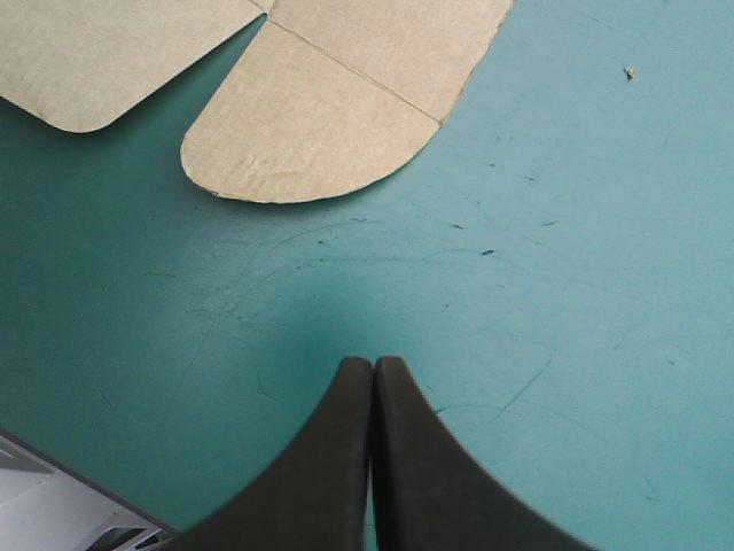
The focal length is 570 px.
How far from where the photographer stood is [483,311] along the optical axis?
27.6 centimetres

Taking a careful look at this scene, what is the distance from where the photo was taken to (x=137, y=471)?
0.260 metres

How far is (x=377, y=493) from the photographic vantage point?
4.02 inches

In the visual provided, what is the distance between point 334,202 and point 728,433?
0.741ft

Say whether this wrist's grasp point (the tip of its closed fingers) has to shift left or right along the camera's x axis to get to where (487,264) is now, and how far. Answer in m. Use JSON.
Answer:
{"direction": "right", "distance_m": 0.058}

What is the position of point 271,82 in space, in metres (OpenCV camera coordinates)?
(-0.044, -0.078, 0.267)

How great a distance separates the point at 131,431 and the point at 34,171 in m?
0.127

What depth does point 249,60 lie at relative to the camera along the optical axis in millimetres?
268

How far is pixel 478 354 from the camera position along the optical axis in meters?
0.275

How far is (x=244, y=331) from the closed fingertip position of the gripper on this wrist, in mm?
156

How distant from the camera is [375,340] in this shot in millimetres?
272

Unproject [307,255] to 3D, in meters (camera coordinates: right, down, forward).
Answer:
(-0.028, 0.003, 0.271)

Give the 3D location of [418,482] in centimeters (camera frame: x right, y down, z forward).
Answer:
(0.7, 3.1, 7.4)

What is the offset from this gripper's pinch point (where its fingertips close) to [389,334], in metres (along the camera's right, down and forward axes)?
(0.010, 0.009, 0.150)

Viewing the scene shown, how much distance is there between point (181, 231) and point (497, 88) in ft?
0.550

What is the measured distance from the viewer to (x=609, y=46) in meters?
0.287

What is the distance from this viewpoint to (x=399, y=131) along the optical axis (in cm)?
27.3

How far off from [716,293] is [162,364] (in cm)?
27.2

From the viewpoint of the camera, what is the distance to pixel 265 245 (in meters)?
0.269

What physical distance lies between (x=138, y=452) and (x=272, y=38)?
0.664 ft

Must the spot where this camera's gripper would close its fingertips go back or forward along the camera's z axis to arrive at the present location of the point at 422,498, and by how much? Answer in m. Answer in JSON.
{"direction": "back", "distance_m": 0.052}

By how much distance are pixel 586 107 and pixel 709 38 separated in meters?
0.075
